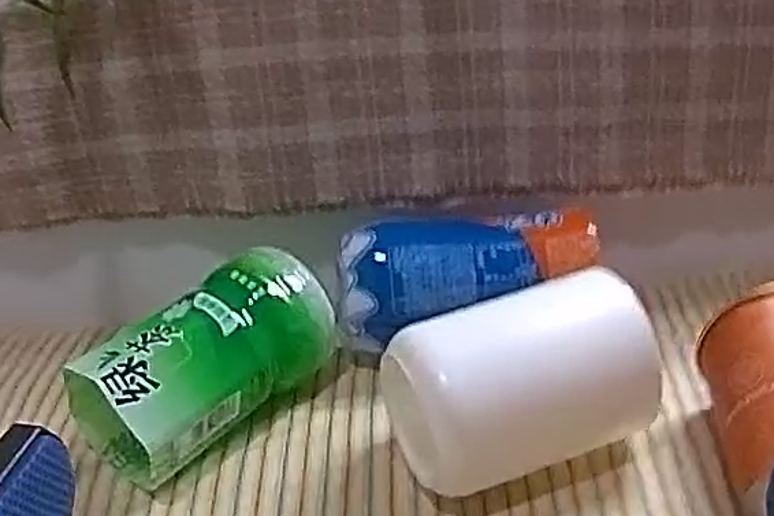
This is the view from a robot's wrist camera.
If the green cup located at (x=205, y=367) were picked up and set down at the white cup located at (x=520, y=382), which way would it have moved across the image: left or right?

Right.

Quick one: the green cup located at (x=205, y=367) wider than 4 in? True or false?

False.

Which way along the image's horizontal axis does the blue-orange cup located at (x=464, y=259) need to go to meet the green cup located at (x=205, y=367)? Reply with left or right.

Left.

